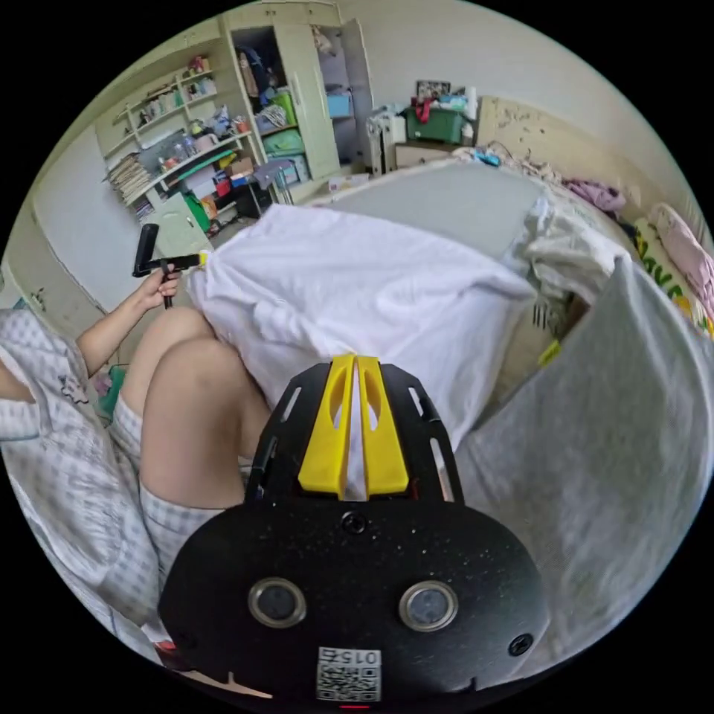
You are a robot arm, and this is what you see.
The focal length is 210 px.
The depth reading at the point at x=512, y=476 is 134 millimeters.
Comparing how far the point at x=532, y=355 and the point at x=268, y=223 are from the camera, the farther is the point at x=268, y=223.
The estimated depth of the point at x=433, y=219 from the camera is 409 millimeters.
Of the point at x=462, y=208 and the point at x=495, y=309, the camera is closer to the point at x=495, y=309.
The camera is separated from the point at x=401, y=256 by 329 millimeters.
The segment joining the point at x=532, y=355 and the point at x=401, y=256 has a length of 256 millimeters.
